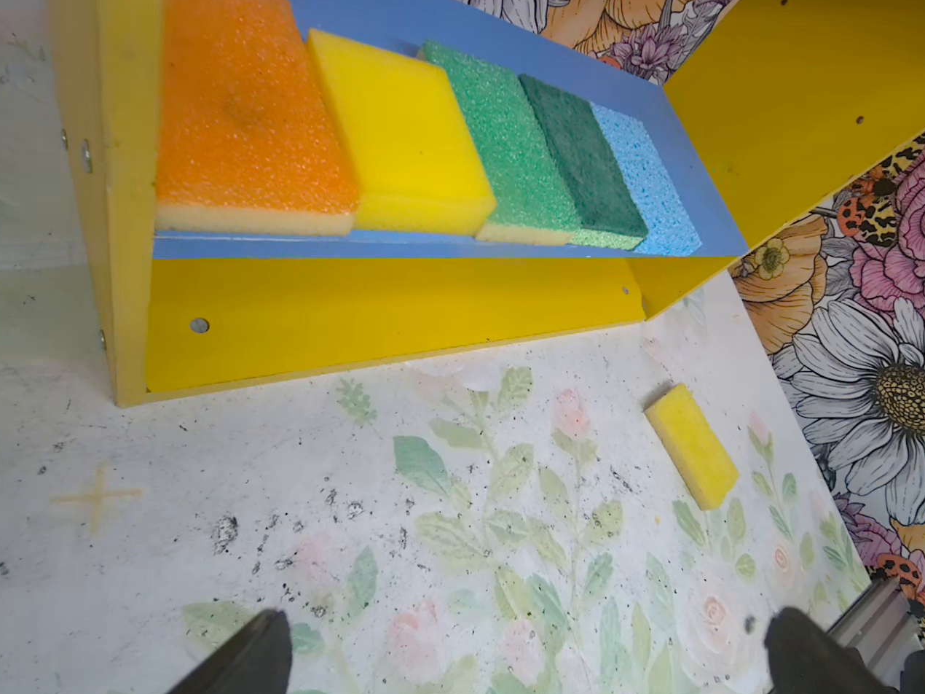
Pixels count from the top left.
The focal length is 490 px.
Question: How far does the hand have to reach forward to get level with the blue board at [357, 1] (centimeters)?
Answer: 28.2 cm

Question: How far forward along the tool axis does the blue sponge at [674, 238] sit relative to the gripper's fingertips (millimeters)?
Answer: 307 mm

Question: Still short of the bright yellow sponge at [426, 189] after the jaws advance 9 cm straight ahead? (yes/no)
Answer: yes

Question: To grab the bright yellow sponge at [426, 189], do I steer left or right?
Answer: left

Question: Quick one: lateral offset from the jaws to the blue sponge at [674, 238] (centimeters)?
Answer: right by 11.1 cm

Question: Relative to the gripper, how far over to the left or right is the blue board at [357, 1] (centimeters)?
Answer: left by 9.7 cm

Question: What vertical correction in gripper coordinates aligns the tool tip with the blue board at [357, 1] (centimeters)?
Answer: up by 13.4 cm

